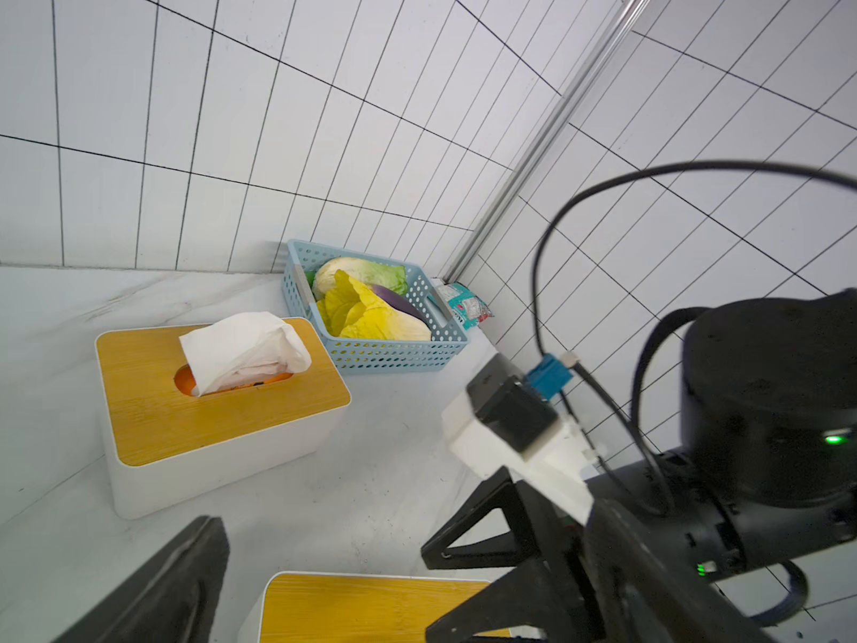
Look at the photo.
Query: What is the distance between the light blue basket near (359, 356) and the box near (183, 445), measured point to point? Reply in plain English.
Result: My estimate is 10.7 in.
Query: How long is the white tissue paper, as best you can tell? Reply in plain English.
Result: 4.1 in or so.
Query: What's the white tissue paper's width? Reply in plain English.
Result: Probably around 2.6 in.
